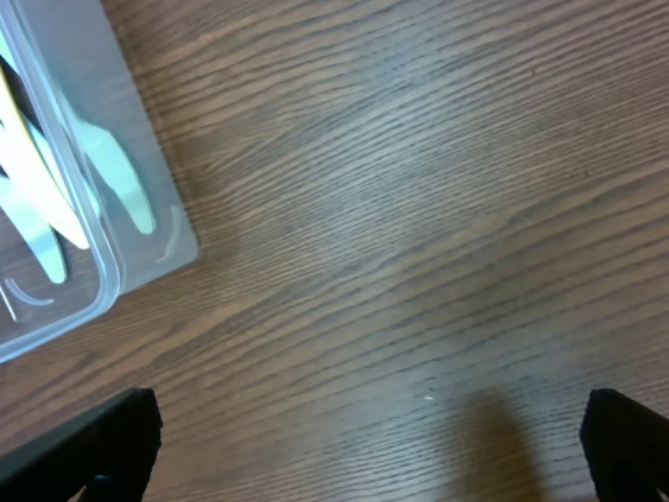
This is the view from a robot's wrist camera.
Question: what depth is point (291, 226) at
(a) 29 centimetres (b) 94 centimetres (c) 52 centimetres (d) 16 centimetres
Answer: a

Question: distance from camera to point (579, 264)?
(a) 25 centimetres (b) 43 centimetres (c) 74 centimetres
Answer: a

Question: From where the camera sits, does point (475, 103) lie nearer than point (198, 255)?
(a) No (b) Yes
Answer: b

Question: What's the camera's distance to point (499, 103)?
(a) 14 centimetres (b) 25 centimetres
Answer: b

